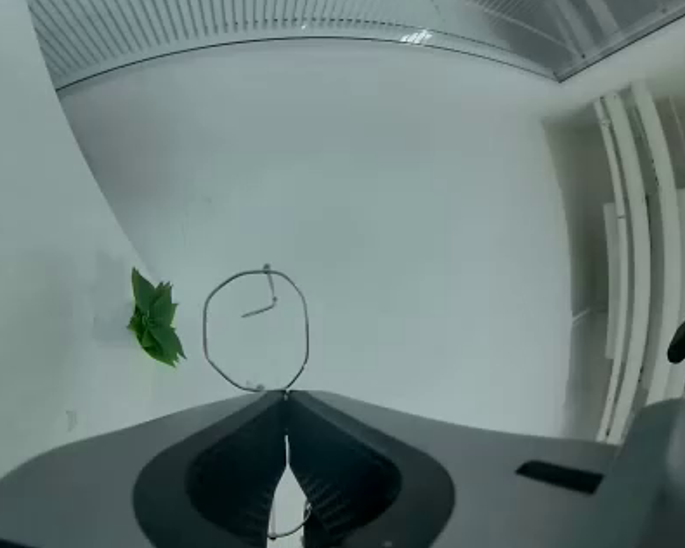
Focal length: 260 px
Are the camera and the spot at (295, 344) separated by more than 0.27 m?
yes
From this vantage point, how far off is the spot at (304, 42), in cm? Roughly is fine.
Depth: 46 cm.
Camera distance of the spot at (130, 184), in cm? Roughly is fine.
The camera is 53 cm from the spot at (130, 184).
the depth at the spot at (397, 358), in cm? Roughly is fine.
69 cm or so.
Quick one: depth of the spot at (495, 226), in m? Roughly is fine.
About 0.82 m from the camera.
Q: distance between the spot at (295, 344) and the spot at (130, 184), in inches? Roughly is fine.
24 in or so.
